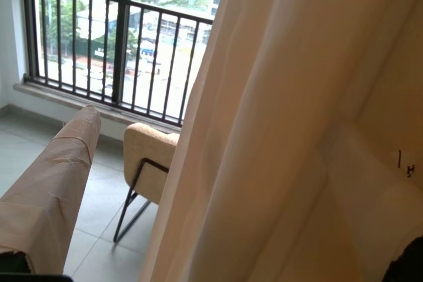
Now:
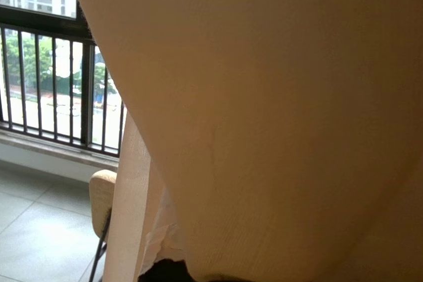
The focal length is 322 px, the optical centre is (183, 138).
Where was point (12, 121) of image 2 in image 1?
[48, 77]
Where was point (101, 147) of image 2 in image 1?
[131, 106]
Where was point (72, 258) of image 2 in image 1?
[101, 206]
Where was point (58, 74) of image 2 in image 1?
[93, 32]
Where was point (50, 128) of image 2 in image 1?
[83, 85]
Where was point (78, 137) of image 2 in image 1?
[109, 95]
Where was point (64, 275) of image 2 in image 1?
[95, 219]
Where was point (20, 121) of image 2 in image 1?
[56, 77]
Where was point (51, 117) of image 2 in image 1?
[85, 75]
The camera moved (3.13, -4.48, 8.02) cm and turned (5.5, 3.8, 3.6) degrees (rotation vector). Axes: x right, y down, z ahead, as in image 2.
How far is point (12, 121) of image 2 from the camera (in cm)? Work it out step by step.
Match in image 1: (48, 77)
Lens distortion: small
With the camera's turn undone = (48, 77) rotated by (-5.5, -3.8, -3.6) degrees = (21, 117)
Shift in x = 21 − 12 = 9 px, too small to triangulate
Depth ≈ 232.0 cm
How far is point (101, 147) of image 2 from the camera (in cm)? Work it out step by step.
Match in image 1: (131, 106)
Lens distortion: small
With the camera's turn undone = (131, 106) rotated by (-5.5, -3.8, -3.6) degrees = (108, 141)
Shift in x = 108 − 101 = 7 px, too small to triangulate
Depth ≈ 227.3 cm
